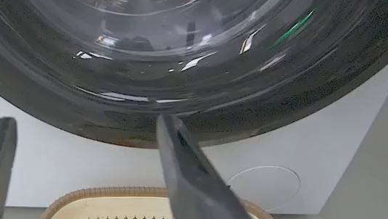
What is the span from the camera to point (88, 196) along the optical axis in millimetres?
439

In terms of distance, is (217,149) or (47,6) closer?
(47,6)

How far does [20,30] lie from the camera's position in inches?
13.28

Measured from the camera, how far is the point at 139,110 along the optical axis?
0.40 m

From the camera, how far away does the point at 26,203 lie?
0.53 meters

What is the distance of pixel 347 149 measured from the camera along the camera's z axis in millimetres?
547

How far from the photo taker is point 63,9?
1.242 feet

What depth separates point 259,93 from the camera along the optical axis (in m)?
0.40

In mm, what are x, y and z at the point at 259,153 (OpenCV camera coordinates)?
(84, 61, 526)

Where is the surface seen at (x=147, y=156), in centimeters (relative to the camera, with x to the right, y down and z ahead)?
(-6.7, 6.8, 50.0)

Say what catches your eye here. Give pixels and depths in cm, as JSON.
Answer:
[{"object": "white machine", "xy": [60, 168], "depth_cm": 49.3}]

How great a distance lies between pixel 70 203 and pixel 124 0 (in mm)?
259

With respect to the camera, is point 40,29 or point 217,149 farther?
point 217,149

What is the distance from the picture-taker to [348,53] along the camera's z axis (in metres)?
0.39

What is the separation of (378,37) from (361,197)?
43.6 centimetres

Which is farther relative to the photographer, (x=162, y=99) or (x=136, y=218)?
(x=136, y=218)

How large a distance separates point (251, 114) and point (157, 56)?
0.12 meters

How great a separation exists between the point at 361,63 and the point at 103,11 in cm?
26.8
